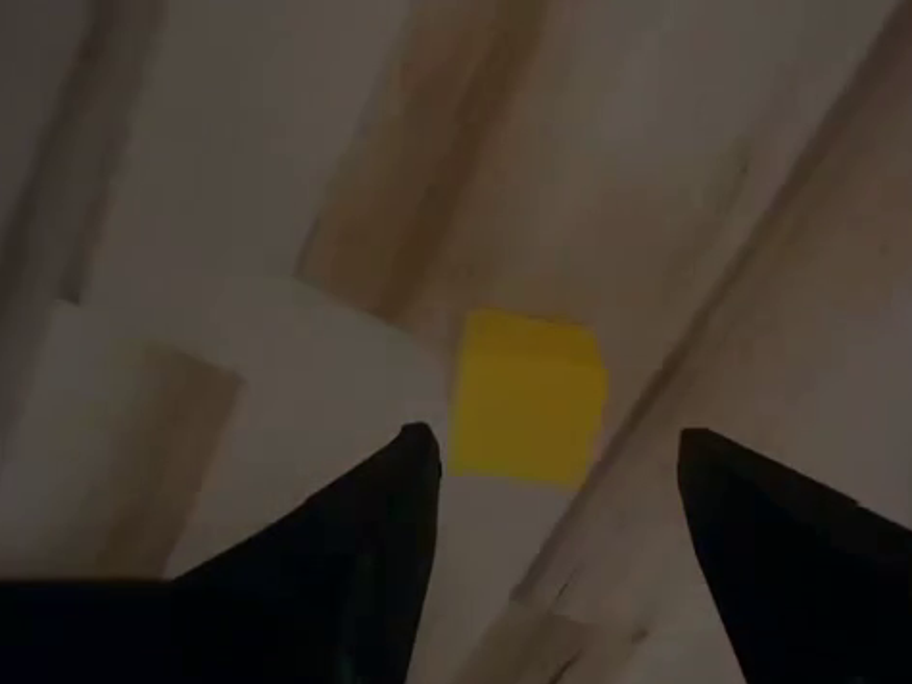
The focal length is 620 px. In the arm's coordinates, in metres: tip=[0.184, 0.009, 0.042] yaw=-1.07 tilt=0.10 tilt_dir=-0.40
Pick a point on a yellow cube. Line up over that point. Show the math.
Yellow cube: pixel (532, 375)
Spot straight below the gripper: (554, 414)
Error right in the picture ≈ -0.004 m
Error up in the picture ≈ 0.009 m
Picture right, in the arm's axes = (cos(yaw), sin(yaw)) = (cos(-1.07), sin(-1.07)) = (0.480, -0.877)
Picture up, in the arm's axes = (-sin(yaw), cos(yaw)) = (0.877, 0.480)
Move = error right × picture right + error up × picture up = -0.004 × (0.480, -0.877) + 0.009 × (0.877, 0.480) = (0.006, 0.008) m
Target = tip + move = (0.184, 0.009) + (0.006, 0.008) = (0.190, 0.017) m
Distance to move = √(0.006² + 0.008²) = 0.010 m
Lined up already (within 0.02 m)? 0.010 < 0.02, so yes
